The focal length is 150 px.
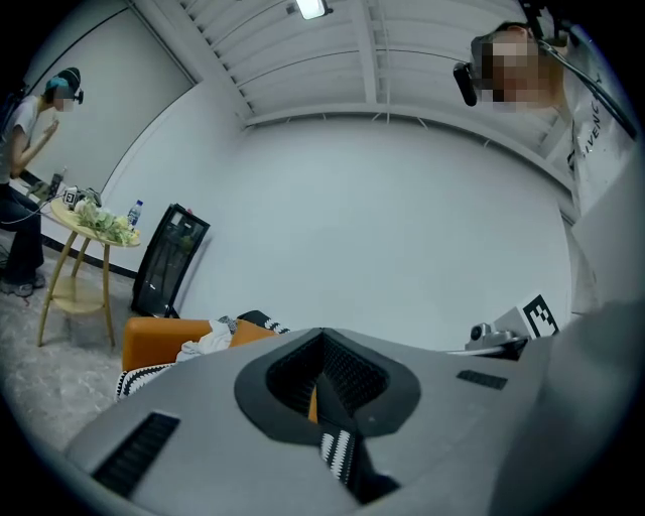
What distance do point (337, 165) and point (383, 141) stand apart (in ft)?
1.69

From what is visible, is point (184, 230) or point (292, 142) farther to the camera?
point (292, 142)

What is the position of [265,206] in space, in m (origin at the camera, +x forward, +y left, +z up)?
(1.193, 0.480, 0.405)

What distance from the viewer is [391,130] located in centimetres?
115.8

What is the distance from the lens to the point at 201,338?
51.5cm

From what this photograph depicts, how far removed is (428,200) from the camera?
2.792 ft

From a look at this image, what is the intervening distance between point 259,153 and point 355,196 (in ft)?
4.58

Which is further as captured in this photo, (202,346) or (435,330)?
(435,330)

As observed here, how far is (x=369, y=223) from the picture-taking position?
0.91 meters

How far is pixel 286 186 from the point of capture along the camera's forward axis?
47.46 inches

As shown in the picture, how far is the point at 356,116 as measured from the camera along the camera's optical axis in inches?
53.94

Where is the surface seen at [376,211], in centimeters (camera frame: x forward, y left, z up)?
(92.2, -34.3, 27.8)

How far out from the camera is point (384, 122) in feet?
4.01

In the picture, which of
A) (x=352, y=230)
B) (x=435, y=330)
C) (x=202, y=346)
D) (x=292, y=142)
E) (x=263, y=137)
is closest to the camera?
(x=202, y=346)

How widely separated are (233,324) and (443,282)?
114.2 centimetres

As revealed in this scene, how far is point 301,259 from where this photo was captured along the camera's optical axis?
3.083ft

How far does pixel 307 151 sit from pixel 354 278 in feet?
4.22
